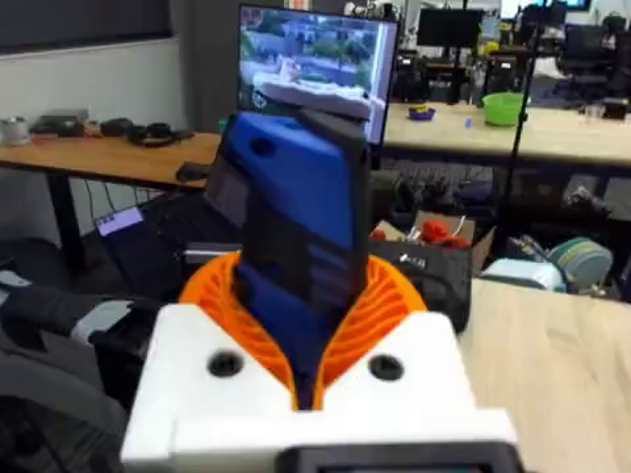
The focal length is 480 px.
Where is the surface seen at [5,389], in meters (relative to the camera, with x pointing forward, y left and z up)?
(0.469, 0.312, -0.155)

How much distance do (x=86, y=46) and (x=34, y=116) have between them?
1.710 feet

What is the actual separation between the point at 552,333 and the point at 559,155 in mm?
1437

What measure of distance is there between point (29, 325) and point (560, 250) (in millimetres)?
1009

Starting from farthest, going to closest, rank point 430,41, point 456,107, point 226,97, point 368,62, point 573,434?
point 430,41 → point 226,97 → point 456,107 → point 368,62 → point 573,434

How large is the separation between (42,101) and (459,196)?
234.6 cm

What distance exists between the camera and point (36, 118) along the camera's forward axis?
7.614 ft

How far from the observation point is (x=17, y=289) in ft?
1.474

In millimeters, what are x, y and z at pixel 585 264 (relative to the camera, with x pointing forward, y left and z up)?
(1020, -554, -58)

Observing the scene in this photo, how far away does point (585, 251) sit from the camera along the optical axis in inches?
40.39

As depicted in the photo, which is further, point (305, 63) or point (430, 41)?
point (430, 41)

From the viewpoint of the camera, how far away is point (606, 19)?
20.146ft

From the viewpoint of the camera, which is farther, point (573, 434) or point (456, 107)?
point (456, 107)

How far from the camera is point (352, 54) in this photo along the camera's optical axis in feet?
4.689

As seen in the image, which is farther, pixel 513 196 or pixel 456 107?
pixel 456 107

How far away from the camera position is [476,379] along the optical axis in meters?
0.642

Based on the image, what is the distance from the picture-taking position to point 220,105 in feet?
11.044

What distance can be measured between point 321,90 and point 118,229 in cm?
80.7

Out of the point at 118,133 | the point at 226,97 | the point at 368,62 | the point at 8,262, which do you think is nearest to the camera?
the point at 8,262

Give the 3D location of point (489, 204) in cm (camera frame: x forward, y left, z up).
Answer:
(279.1, -98.6, 18.5)

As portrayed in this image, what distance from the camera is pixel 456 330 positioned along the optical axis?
0.719 meters

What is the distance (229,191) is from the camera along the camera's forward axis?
40.87 inches

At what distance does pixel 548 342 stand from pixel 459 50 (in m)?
4.682
